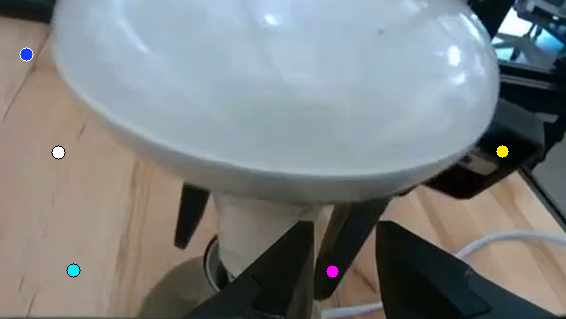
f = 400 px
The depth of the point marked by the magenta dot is 0.13 metres.
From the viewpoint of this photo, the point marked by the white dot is 0.28 metres away.
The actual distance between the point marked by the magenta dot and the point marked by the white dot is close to 0.23 metres.
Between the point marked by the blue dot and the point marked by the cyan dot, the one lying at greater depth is the point marked by the blue dot.
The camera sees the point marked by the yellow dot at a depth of 0.15 metres.
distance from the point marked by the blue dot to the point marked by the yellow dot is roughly 0.37 metres
